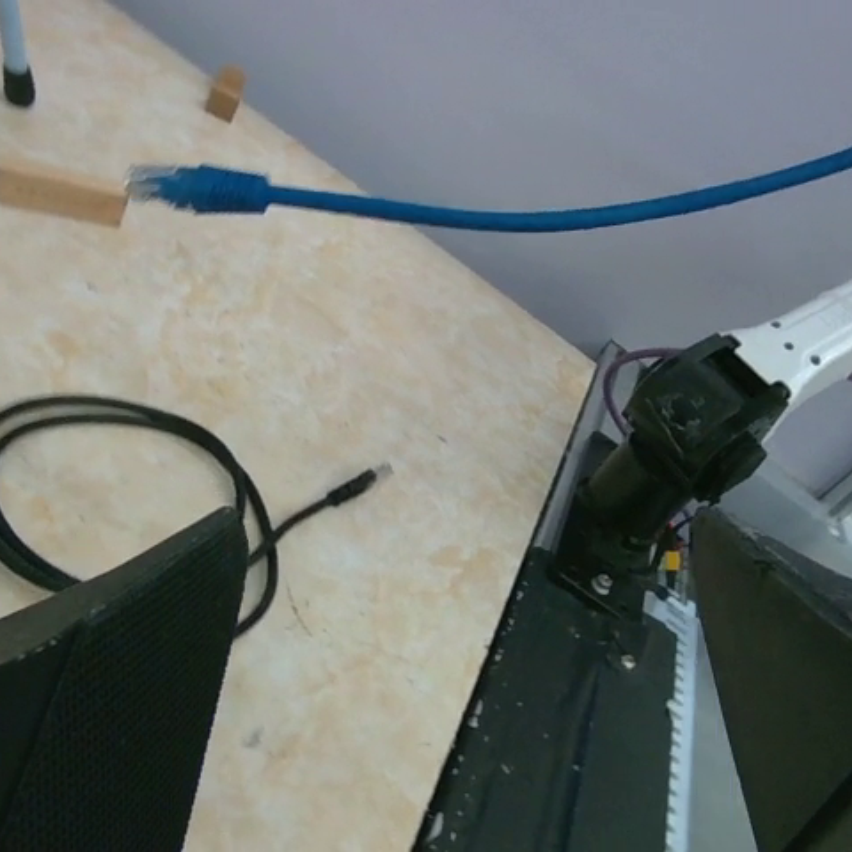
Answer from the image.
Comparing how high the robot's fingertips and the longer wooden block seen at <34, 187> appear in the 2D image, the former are lower.
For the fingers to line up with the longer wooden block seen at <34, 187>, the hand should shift 259mm to the left.
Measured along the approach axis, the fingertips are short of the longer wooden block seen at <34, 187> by 319mm.
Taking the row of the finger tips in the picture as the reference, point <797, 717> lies below it.
